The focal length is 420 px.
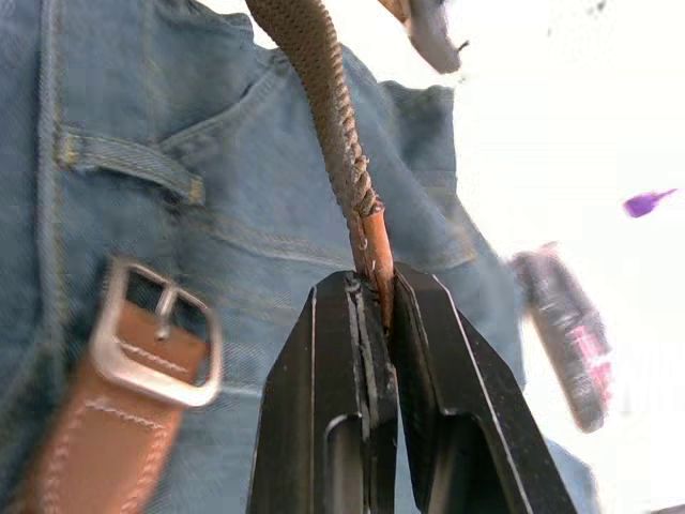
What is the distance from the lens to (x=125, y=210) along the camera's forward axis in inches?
5.95

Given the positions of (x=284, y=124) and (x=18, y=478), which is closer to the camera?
(x=18, y=478)

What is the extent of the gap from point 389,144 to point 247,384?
0.174 metres

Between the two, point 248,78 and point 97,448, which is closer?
point 97,448

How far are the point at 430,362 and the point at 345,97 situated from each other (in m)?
0.059

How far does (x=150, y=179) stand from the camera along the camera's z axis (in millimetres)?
160

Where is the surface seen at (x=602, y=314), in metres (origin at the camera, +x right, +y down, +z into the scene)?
(0.342, 0.076, 0.552)

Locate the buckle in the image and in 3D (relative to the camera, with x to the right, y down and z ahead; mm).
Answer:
[161, 332], at (-58, 24, 134)

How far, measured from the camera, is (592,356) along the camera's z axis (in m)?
0.472

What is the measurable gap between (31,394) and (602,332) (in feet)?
1.867

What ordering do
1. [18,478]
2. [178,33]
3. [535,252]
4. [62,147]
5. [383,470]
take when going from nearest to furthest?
1. [383,470]
2. [18,478]
3. [62,147]
4. [178,33]
5. [535,252]

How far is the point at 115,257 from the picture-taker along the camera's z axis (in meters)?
0.142

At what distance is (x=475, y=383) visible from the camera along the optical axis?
0.200 ft

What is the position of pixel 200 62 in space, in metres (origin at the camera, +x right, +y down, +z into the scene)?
(-0.073, -0.099, 0.214)

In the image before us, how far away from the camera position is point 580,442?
470 millimetres

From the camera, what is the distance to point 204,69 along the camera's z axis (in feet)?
0.706

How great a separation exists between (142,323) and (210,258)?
2.03 inches

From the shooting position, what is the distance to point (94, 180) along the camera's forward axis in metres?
0.145
